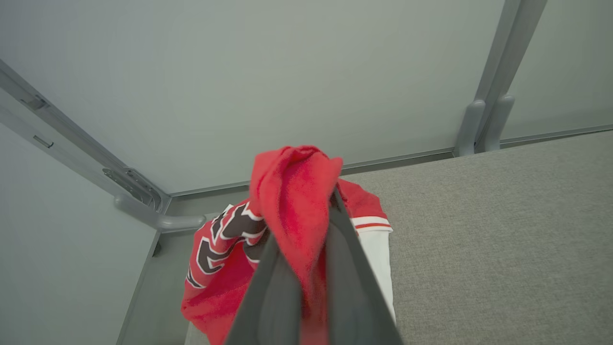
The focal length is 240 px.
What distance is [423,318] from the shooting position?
0.208 m

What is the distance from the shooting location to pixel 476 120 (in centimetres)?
56.6

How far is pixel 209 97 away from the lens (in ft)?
1.728

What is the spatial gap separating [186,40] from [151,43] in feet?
0.230

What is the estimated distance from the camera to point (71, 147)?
554mm

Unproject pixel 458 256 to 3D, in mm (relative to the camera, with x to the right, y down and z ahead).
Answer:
(155, 93, 234)

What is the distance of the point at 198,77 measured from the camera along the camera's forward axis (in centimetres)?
48.8

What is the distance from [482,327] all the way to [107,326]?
0.735 m

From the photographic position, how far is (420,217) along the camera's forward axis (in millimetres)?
272

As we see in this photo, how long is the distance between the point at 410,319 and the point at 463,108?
0.521 metres

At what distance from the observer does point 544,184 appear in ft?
0.860

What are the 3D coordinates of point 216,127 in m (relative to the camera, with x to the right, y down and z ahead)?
(-0.227, -0.095, 0.593)

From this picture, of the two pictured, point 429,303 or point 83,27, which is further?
point 83,27

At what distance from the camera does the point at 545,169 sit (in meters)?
0.278

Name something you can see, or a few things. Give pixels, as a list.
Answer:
- garment [292, 191]

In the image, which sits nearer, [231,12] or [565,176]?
[565,176]

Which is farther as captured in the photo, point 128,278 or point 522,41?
point 128,278

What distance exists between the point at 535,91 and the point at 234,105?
0.694m
